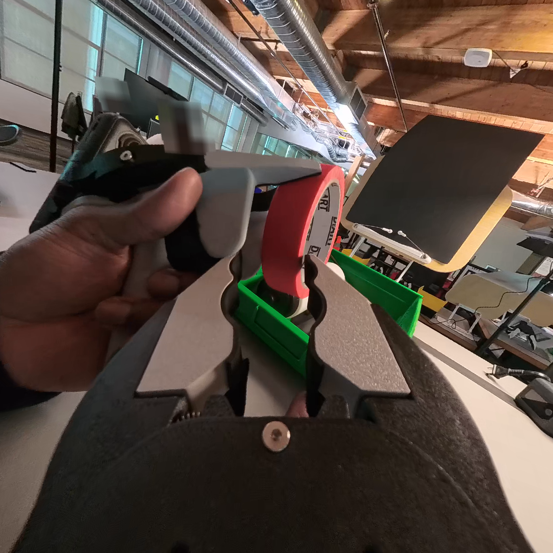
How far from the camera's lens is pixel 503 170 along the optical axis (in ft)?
1.752

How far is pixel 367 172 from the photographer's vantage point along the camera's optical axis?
0.676m

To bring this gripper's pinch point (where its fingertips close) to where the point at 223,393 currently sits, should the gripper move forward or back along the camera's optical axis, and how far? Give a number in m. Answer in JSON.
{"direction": "back", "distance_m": 0.077}

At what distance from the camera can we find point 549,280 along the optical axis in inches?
46.93

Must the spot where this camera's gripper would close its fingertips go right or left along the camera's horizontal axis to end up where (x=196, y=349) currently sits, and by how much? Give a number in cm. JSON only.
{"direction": "left", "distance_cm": 2.3}

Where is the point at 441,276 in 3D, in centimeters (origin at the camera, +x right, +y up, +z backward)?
(211.9, 0.6, -298.7)

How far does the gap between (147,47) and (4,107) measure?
9.113ft

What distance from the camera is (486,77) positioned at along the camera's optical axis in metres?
3.253

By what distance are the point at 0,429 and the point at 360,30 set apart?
4610 millimetres

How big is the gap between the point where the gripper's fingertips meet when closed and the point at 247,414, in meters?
0.143

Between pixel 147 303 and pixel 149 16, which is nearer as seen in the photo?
pixel 147 303

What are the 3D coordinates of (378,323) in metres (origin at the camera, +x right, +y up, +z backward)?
(0.038, -0.018, -0.086)

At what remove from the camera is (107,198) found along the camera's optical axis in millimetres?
128

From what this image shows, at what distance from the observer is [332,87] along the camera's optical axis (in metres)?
3.551

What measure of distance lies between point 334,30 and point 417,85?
5.225ft

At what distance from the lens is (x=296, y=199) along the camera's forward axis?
0.131m

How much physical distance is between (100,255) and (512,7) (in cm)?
421.6

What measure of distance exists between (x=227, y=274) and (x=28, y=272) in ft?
0.295

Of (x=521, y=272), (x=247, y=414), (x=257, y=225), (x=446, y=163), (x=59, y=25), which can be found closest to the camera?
(x=257, y=225)

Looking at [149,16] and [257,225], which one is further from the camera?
[149,16]

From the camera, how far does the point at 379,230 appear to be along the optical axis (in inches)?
24.81

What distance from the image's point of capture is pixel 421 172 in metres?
0.615

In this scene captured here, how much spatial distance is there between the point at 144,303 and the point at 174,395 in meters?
0.077

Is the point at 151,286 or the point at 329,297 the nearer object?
the point at 329,297

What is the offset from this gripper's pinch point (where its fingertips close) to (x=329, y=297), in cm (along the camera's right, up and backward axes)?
(2.5, -2.4, 5.5)

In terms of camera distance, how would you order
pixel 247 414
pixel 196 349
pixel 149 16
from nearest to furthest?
pixel 196 349 → pixel 247 414 → pixel 149 16

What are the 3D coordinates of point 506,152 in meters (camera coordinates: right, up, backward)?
(0.549, 0.296, -0.555)
